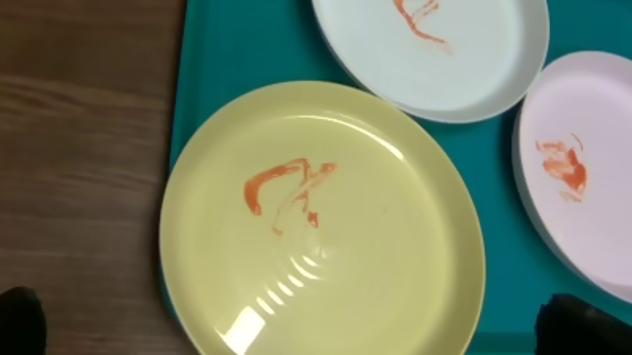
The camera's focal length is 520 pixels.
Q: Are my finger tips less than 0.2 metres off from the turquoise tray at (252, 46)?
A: No
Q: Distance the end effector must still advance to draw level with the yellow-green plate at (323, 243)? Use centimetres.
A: Around 16.5 centimetres to go.
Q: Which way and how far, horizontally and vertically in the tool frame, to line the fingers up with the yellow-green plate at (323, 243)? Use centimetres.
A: In gripper coordinates, pointing the fingers straight at the yellow-green plate at (323, 243) calls for a shift of 1.9 centimetres to the right and 11.2 centimetres down.
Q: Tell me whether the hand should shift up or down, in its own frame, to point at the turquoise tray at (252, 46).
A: In the tool frame, pointing straight at the turquoise tray at (252, 46) requires the gripper to move down.
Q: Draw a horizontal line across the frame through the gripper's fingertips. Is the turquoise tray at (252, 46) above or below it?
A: In the frame, the turquoise tray at (252, 46) is above the gripper's fingertips.
